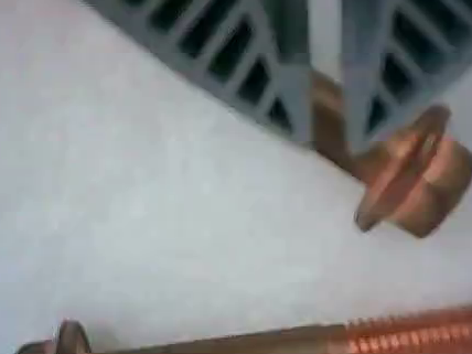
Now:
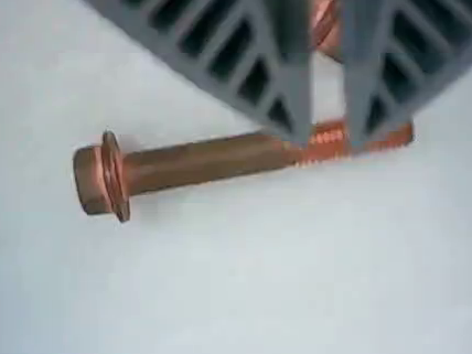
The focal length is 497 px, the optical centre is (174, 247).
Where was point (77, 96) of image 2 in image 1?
out of view
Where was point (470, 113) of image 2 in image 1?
out of view
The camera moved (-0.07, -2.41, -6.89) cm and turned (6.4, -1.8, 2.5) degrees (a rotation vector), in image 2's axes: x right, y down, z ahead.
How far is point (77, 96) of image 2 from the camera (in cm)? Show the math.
Match in image 1: out of view, so can't triangulate
Estimated depth: about 30.2 cm
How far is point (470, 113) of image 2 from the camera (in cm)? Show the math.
Match in image 1: out of view, so can't triangulate
Estimated depth: about 29.2 cm
